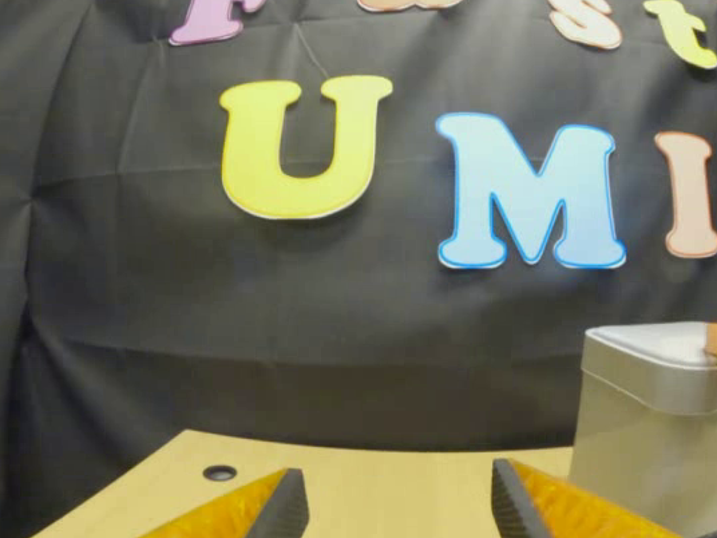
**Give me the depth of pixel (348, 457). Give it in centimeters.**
70.7

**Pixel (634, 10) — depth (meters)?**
0.799

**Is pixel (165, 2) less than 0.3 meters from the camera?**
Nope.

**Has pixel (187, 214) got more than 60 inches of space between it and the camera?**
Nope.

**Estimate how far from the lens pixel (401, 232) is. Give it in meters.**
0.783

